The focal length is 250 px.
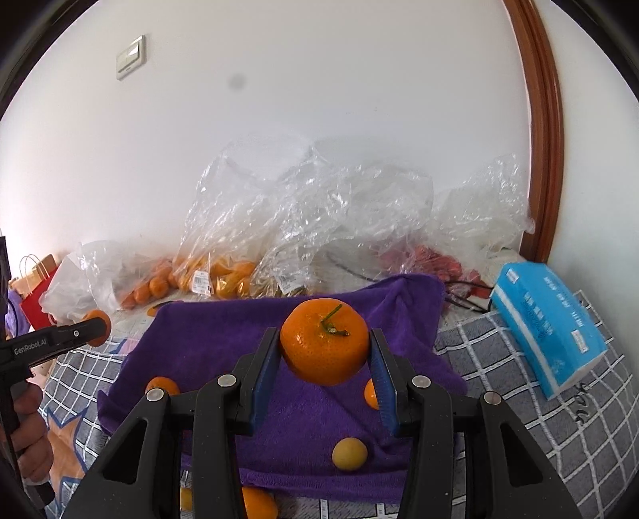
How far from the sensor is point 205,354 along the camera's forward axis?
0.266 metres

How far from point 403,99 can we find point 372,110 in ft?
0.189

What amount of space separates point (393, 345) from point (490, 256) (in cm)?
25.6

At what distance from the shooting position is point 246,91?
12.12 inches

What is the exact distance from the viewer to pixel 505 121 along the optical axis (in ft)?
0.974

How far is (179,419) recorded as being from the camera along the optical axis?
2.36 inches

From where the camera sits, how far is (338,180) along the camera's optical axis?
0.201m

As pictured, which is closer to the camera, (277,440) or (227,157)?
(277,440)

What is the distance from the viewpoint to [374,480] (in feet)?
0.373

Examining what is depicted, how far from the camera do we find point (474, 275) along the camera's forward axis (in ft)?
0.991

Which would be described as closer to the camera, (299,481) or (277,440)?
(299,481)

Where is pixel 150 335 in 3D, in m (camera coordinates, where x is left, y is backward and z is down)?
(0.231, -0.261, 0.084)

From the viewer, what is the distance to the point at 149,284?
387 mm

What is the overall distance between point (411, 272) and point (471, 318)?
94 millimetres

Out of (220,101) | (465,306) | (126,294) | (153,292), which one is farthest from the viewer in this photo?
(153,292)

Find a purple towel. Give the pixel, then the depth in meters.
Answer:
(208, 339), 0.285 meters

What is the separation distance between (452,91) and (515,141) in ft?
0.531

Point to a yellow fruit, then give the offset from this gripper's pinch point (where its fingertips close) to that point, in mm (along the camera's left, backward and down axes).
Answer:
[350, 453], offset (-18, -13, 95)

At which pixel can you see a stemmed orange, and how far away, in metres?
[324, 341], 0.100 metres

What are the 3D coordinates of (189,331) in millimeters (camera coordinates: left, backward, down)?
(181, -289, 80)
